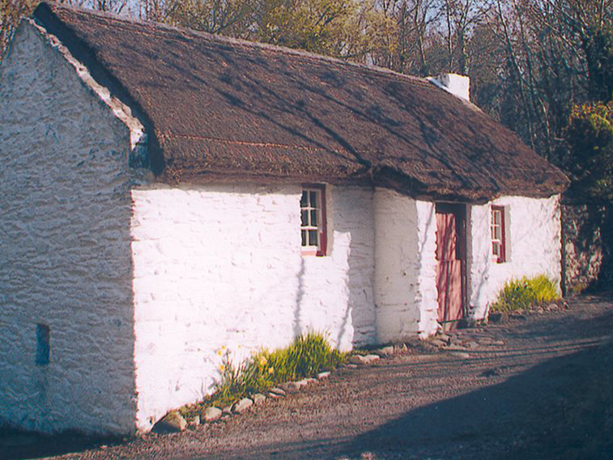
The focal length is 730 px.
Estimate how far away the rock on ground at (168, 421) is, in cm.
789.8
